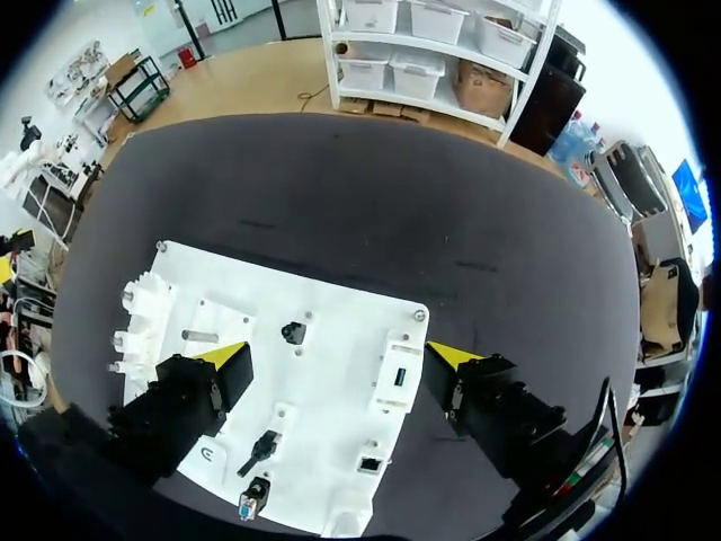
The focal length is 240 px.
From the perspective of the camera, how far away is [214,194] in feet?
0.80

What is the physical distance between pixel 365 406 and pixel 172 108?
2.78m

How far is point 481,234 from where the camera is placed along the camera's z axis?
211mm

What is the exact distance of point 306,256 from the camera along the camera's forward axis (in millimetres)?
212

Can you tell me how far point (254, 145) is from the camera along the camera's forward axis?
0.27 metres

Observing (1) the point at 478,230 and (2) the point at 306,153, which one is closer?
(1) the point at 478,230

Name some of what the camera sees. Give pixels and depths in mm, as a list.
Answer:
- USB connector (293, 331): 147 mm

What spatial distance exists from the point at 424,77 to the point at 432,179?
1.13 m

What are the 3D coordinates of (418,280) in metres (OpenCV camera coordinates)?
(0.062, 0.015, 0.200)

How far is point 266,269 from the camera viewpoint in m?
0.20

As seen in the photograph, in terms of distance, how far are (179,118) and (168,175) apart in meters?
2.02

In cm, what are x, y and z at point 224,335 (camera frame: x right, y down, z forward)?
(-10.4, 6.1, 17.7)

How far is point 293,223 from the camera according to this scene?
0.734 feet

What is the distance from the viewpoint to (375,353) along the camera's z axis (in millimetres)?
174

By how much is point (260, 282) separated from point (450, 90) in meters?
1.55

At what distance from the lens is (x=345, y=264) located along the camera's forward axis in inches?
8.19

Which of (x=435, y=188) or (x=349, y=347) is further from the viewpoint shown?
(x=435, y=188)

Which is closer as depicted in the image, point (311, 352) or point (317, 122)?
point (311, 352)
